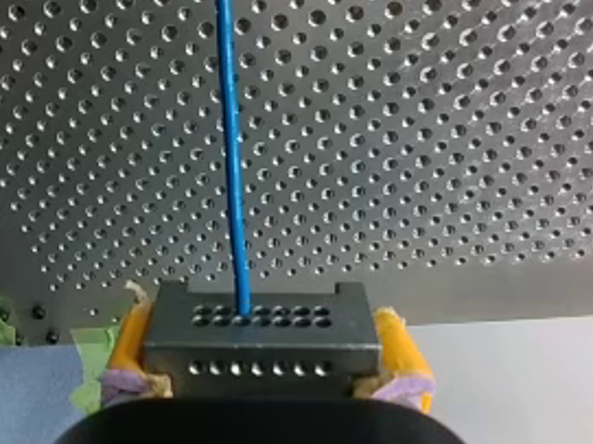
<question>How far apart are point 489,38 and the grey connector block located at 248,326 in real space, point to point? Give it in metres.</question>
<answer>0.299 meters</answer>
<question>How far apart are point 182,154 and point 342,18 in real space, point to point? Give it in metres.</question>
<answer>0.128 meters</answer>
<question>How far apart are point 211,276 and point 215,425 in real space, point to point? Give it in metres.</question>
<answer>0.410 meters</answer>
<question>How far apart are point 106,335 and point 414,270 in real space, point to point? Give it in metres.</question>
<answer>0.251 meters</answer>
